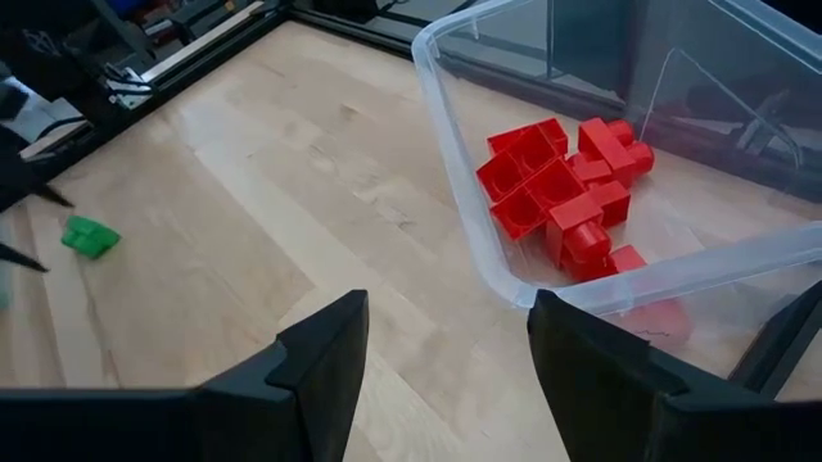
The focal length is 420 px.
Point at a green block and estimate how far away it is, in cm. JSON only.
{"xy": [90, 238], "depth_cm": 49.1}
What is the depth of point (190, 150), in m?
0.60
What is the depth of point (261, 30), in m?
0.78
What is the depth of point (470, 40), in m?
0.32
